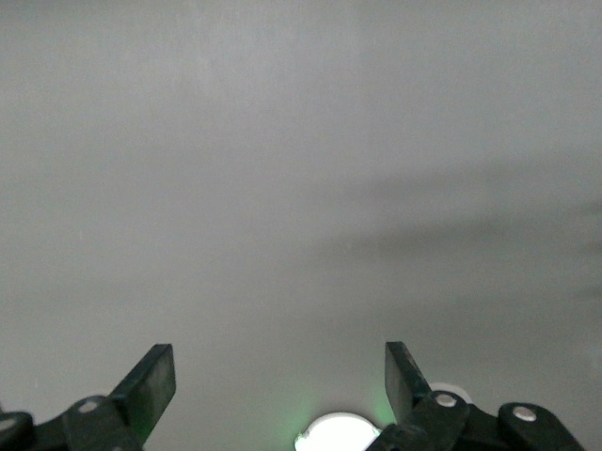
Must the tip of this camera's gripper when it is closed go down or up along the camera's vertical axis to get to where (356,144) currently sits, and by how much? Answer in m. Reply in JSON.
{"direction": "up", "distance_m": 0.186}

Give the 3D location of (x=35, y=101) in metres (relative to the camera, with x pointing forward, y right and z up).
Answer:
(0.528, -0.392, 0.188)

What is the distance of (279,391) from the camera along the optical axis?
2.230 feet

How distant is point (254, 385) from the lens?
0.678 m

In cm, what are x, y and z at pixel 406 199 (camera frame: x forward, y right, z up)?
(55.0, 15.5, 4.5)

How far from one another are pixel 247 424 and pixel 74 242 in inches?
18.26

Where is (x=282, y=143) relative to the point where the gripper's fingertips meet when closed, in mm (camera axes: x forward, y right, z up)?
(367, -21, 188)

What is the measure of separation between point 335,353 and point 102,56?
0.589 meters

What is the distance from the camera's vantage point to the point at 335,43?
48.5 centimetres

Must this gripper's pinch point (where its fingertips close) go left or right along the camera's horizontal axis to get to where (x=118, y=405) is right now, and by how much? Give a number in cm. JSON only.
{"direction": "left", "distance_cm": 4.7}

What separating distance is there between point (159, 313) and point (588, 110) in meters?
0.729

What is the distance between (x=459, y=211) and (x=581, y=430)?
1.652ft

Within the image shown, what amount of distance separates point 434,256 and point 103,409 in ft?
1.780

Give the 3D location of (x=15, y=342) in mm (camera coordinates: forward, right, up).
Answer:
(673, -537, -211)

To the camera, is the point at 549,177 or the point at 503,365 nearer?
the point at 549,177

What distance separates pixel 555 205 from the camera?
54.2 cm

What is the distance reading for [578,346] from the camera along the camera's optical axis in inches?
24.33

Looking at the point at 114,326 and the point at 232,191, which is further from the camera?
the point at 114,326

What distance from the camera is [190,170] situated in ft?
1.807

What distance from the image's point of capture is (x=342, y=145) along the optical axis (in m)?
0.528

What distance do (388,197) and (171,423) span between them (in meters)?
0.609

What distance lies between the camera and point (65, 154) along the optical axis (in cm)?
55.2

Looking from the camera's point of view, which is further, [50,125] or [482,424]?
[50,125]

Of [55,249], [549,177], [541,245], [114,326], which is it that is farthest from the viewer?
[114,326]

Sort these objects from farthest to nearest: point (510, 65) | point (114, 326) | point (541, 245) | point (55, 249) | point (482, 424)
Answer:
point (114, 326) → point (55, 249) → point (541, 245) → point (510, 65) → point (482, 424)

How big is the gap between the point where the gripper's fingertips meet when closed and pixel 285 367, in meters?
0.532

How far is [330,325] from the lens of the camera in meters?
0.628
